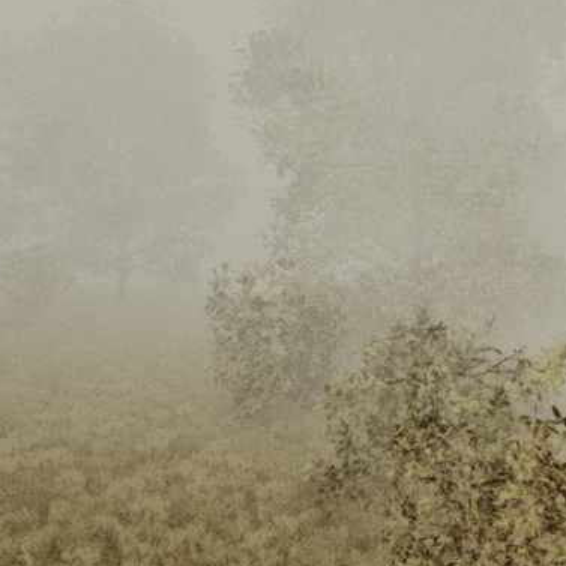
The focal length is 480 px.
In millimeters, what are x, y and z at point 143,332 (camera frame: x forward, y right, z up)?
(21275, -5676, -2264)

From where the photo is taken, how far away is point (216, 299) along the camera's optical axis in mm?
13629

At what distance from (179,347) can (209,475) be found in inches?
353

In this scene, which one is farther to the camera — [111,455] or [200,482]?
[111,455]

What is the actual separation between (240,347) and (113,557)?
5.43m

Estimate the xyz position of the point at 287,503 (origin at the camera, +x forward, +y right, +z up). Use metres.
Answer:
(8.04, 0.08, -3.89)

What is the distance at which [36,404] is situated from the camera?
12.5m

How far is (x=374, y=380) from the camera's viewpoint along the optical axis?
790cm

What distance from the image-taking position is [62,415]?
12.0m

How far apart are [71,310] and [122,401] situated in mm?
15817

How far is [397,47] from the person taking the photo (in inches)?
732

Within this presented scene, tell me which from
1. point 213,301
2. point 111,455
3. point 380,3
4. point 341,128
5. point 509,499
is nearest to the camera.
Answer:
point 509,499

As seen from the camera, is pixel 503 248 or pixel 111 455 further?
pixel 503 248

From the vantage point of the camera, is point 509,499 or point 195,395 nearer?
point 509,499

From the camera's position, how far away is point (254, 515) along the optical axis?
329 inches

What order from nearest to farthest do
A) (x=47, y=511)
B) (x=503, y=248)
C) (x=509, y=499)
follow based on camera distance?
1. (x=509, y=499)
2. (x=47, y=511)
3. (x=503, y=248)

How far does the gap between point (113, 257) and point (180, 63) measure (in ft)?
36.0

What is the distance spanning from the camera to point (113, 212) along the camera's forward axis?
2600 centimetres

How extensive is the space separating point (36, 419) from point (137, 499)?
17.2 ft

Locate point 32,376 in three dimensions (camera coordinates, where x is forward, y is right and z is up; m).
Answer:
(14.35, -6.79, -2.72)

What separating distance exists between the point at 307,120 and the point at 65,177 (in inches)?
498

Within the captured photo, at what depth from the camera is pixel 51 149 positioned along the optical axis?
24836mm

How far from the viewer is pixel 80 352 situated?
18788 mm
